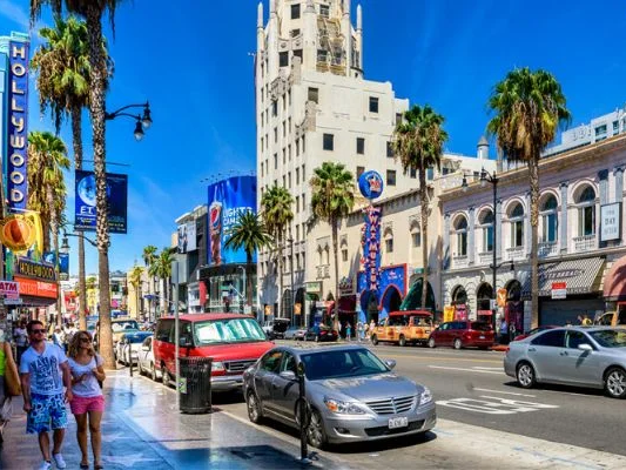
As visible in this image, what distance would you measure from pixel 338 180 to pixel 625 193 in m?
27.0

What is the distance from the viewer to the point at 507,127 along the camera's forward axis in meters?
34.9

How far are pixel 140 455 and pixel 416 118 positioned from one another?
39986 mm

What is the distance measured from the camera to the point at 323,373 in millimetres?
11233

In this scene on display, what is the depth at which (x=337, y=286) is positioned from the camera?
58886mm

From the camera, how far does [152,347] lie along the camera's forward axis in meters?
21.5

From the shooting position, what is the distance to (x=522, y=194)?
42.1 m

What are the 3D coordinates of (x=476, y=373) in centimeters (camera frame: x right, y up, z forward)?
(468, -395, 2047)

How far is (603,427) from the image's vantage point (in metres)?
11.2

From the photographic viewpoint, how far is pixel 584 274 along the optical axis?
1418 inches

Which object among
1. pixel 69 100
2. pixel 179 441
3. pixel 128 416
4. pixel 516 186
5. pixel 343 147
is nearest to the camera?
pixel 179 441

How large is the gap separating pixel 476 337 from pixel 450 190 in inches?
617

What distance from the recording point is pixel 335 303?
60.2 meters

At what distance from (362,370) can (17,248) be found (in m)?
15.3

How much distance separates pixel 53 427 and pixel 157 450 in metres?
1.68

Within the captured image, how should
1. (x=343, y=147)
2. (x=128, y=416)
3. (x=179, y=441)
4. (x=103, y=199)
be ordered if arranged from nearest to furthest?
(x=179, y=441) < (x=128, y=416) < (x=103, y=199) < (x=343, y=147)

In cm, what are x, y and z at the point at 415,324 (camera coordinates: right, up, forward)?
(593, -521, 4149)

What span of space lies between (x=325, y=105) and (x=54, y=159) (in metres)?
44.5

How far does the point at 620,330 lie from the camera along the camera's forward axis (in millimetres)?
15185

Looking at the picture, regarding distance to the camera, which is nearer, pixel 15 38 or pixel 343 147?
pixel 15 38

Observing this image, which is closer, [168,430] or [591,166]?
[168,430]

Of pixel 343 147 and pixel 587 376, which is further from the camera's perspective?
pixel 343 147

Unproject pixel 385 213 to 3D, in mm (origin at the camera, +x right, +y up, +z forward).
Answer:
(5851, 1744, 57432)
